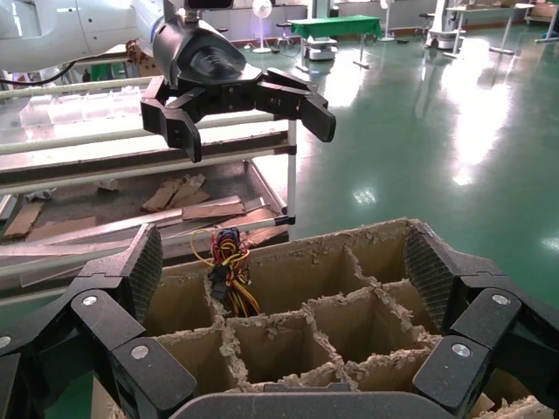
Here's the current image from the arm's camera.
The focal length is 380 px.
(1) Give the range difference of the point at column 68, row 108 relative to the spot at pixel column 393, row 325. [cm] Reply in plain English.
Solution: In this image, the point at column 68, row 108 is behind the spot at pixel column 393, row 325 by roughly 99.1 cm.
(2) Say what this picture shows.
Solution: It shows a robot gripper's view of a divided cardboard box holding a bundle of wires, with a second robot arm nearby in a room with a green floor.
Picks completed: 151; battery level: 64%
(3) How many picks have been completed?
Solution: 151 picks have been completed.
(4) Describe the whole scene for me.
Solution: A divided cardboard box with rough, torn edges sits in front of the camera, with a bundle of colourful wires in one of its compartments. Black gripper fingers frame the bottom of the view, and a white robot arm with another black gripper reaches in from the upper left, near a metal shelf holding scraps of material. Behind them is a large room with a shiny green floor and some tables and equipment at the far end.
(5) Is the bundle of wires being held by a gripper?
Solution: No, it isn't.
